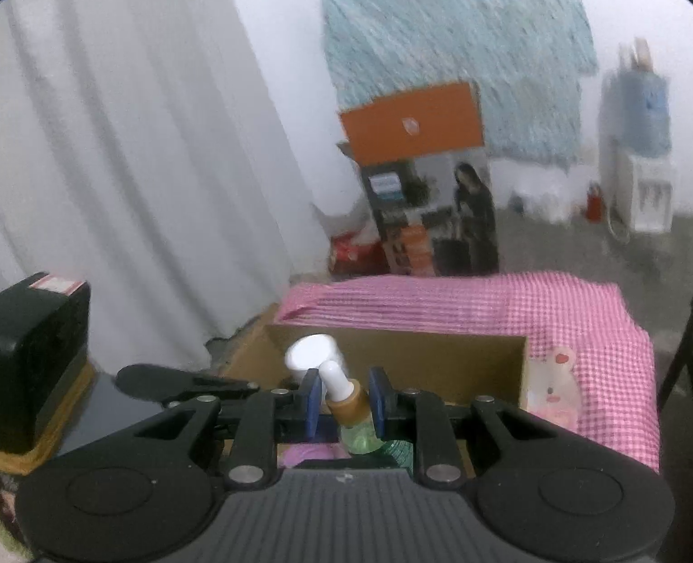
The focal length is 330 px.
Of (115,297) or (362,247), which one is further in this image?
(362,247)

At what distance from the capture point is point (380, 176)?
3.533 ft

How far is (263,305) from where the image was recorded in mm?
1489

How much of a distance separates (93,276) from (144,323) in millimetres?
273

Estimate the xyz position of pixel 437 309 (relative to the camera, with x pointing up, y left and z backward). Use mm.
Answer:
(-40, -130, -473)

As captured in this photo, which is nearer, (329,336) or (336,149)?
(329,336)

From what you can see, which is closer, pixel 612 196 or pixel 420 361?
pixel 420 361

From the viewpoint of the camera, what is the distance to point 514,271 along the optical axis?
1180 millimetres

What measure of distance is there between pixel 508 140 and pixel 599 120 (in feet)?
1.594

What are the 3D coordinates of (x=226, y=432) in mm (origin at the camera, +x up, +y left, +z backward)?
(-41, 33, -81)

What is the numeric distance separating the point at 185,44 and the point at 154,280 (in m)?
0.973

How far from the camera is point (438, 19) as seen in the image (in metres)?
1.146

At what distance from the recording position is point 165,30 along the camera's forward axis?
91.8 cm

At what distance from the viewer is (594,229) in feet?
3.970

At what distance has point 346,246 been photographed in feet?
4.773

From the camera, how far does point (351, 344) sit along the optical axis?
13.94 inches

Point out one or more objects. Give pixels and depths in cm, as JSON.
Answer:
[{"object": "box", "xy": [393, 358], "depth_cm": 34.2}, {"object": "orange-topped carton", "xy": [420, 177], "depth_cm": 103.8}, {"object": "pink checked tablecloth", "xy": [574, 331], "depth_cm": 35.7}]

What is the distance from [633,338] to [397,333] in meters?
0.321
